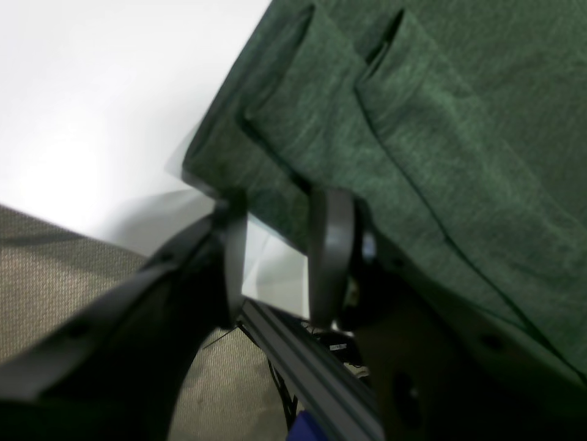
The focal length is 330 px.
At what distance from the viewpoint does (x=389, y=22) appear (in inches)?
6.21

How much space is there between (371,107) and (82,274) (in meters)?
0.83

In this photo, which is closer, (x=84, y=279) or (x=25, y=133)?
(x=25, y=133)

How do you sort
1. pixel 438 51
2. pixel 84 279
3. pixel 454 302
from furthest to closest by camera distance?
pixel 84 279
pixel 438 51
pixel 454 302

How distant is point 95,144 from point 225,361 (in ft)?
2.95

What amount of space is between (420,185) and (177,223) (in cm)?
11.6

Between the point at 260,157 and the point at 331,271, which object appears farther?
the point at 260,157

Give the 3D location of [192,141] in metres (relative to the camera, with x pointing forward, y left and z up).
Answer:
(0.128, 0.039, 0.031)

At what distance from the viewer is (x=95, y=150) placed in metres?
0.12

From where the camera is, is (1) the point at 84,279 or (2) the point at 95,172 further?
(1) the point at 84,279

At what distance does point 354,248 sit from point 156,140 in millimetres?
83

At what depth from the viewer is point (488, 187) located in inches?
7.14

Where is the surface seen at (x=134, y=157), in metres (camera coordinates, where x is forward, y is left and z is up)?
(0.120, 0.058, 0.023)

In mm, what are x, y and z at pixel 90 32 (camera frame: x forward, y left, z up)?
(109, 67, 62)

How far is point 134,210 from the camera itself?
123 millimetres

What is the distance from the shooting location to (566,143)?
0.728ft

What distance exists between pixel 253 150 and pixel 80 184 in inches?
2.51

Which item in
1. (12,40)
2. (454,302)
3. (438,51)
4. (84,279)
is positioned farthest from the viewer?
(84,279)

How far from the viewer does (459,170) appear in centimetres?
17.3

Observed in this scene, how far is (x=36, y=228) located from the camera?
2.342 feet

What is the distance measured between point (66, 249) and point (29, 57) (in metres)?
0.78

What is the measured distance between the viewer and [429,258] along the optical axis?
0.582 ft

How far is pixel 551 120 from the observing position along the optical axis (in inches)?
8.35
